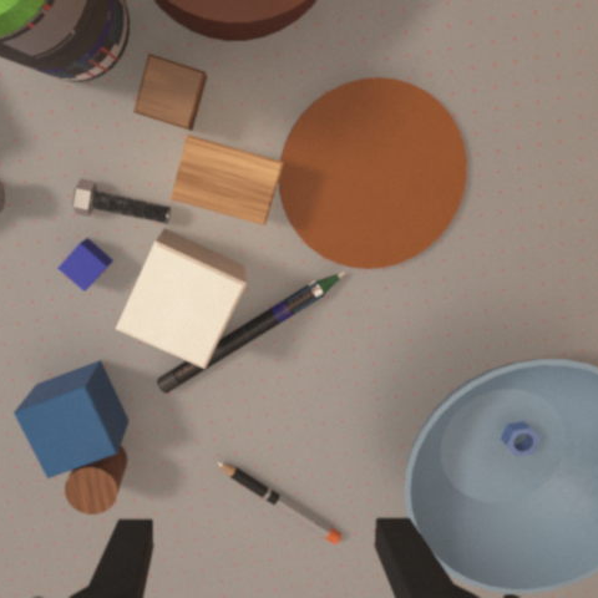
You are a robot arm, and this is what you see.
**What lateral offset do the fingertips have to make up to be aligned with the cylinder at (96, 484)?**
left 7.8 cm

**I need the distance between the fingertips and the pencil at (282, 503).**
roughly 19.1 cm

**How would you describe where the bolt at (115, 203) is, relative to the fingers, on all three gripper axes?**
left 6.6 cm; up 8.5 cm; forward 15.6 cm

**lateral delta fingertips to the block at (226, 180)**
left 1.1 cm

